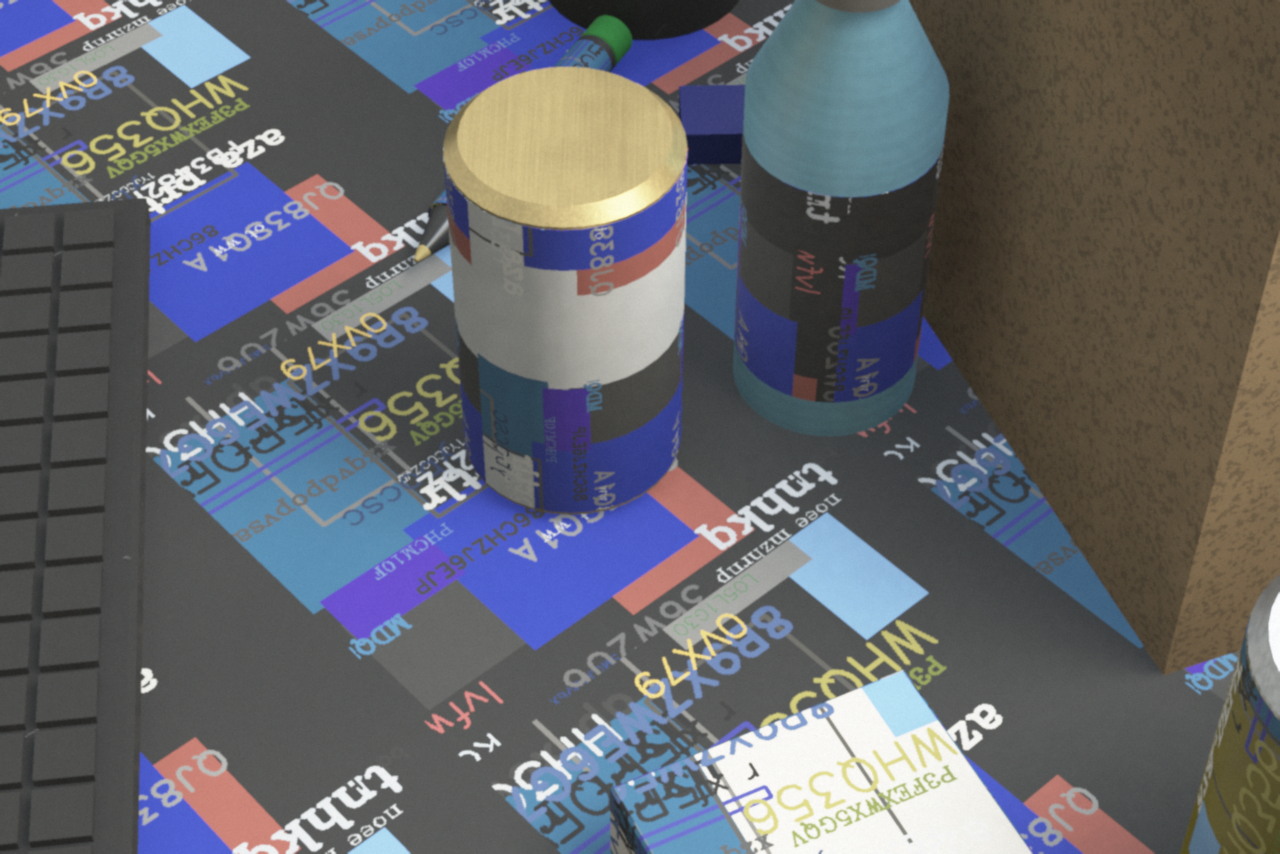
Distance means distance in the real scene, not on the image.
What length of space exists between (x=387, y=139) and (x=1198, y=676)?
0.337 metres

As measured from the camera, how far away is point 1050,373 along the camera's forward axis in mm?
699

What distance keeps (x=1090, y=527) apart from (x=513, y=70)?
287 mm

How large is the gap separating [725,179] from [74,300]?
0.221 m

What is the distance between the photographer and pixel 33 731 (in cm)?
65.0

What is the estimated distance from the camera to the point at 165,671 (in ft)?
2.236

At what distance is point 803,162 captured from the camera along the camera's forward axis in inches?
26.31

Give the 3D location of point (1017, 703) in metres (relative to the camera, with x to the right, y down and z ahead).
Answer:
(0.105, 0.077, 0.675)

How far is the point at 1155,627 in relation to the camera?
2.224 ft

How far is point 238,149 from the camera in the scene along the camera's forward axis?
32.92 inches

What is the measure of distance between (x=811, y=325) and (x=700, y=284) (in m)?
0.087

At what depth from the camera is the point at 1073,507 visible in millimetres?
709

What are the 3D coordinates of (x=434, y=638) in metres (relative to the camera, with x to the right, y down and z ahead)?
(-0.058, 0.060, 0.690)

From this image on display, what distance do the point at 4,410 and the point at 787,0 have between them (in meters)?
0.334

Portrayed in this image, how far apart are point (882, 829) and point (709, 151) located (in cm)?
29.4

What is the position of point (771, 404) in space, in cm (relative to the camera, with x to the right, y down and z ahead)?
(4.0, -0.7, 74.3)

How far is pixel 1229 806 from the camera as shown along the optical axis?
0.561m

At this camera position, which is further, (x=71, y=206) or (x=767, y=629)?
(x=71, y=206)

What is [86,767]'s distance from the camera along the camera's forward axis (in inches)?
25.14

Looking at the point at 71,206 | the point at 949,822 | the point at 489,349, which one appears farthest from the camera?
the point at 71,206

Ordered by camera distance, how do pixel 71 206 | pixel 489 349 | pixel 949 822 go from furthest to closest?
pixel 71 206 > pixel 489 349 > pixel 949 822

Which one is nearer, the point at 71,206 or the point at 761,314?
the point at 761,314

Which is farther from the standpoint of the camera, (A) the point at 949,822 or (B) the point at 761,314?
(B) the point at 761,314
